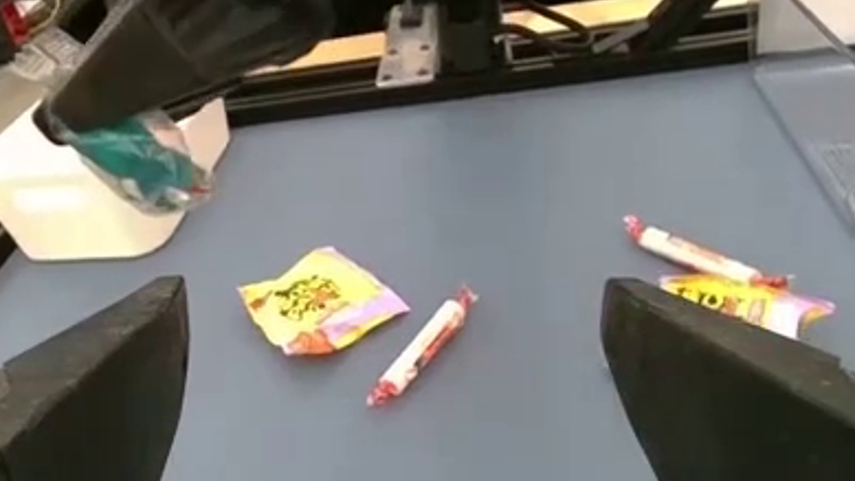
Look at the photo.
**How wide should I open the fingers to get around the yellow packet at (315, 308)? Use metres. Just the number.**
0.072

